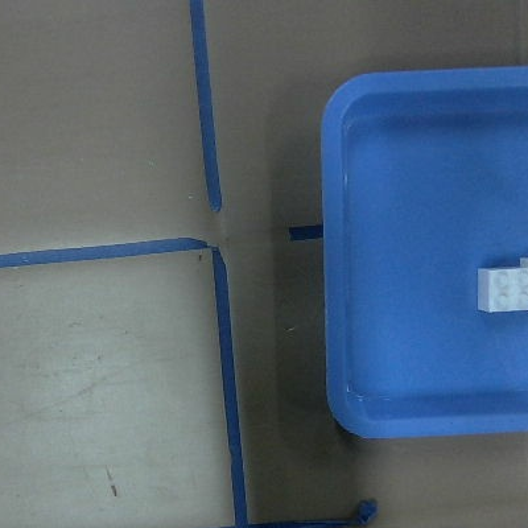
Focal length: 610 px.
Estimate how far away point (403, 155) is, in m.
0.467
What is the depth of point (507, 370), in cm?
49.0
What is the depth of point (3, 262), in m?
0.477
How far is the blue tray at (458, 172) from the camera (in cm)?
44.8
